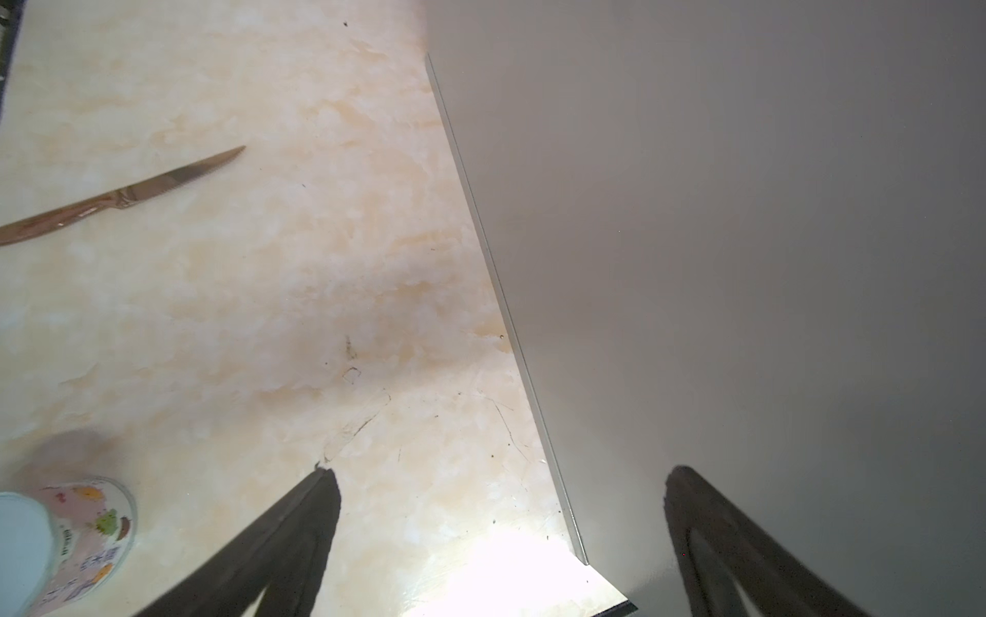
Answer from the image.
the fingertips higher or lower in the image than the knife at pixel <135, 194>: Lower.
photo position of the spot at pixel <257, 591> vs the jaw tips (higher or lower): Lower.
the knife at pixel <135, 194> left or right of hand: Left.
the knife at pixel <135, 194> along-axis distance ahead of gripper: 275 mm.
